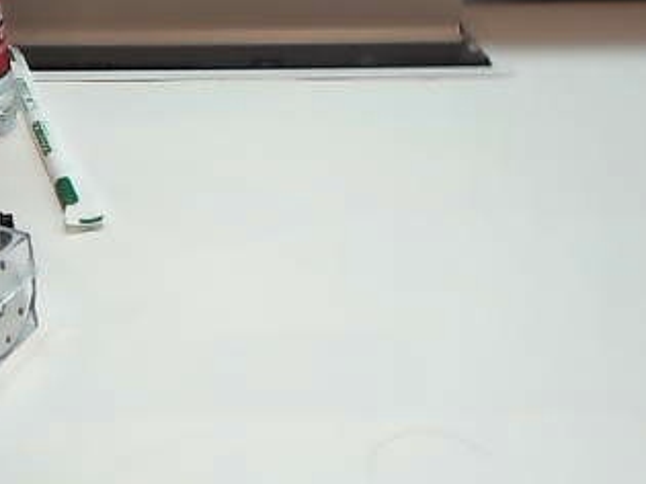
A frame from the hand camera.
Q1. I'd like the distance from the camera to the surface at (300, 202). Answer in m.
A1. approximately 0.47 m

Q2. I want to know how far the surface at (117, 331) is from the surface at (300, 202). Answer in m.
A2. approximately 0.14 m

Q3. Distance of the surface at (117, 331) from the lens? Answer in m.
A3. approximately 0.37 m

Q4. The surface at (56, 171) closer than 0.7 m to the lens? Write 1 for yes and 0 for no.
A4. 1

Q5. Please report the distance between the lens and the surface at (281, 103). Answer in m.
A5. approximately 0.58 m

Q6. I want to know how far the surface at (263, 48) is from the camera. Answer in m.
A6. approximately 0.66 m

